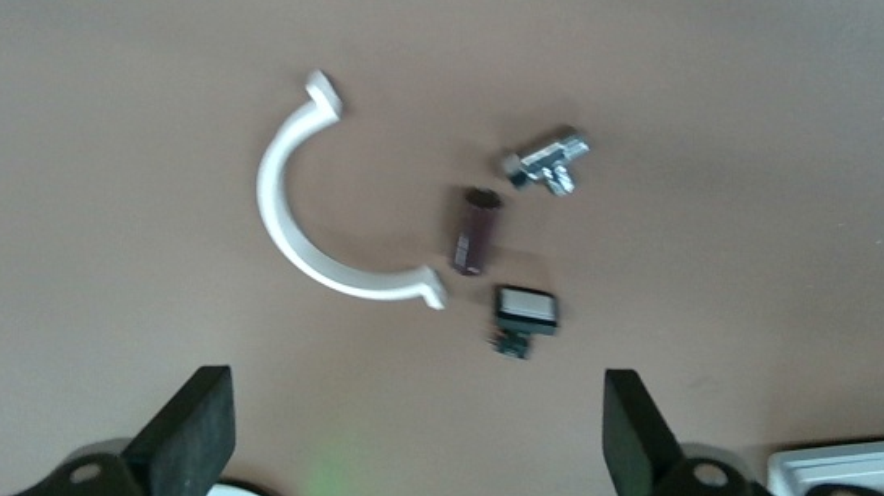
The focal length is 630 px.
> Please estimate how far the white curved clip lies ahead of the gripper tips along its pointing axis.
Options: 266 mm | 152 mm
266 mm
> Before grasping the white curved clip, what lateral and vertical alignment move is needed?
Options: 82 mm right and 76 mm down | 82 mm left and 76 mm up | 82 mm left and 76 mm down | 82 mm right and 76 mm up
82 mm left and 76 mm up
